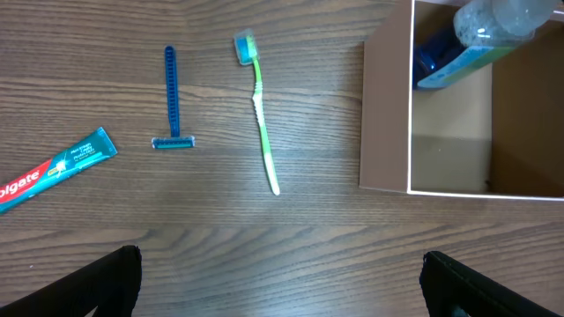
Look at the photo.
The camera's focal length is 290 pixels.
Which gripper side, right or left, should face away from the toothpaste tube for a sideways push, as the camera sees it? Return JSON.
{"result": "right"}
If a cover slid in from the right edge of the image, would the toothpaste tube be hidden after or before the bottle @ <494, 25>? Return JSON.
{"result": "after"}
With 12 o'clock as straight ahead, which is closer to the direction of the bottle @ <494, 25> for a viewer at the camera looking where it looks: 9 o'clock or 3 o'clock? Return JSON.
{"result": "3 o'clock"}
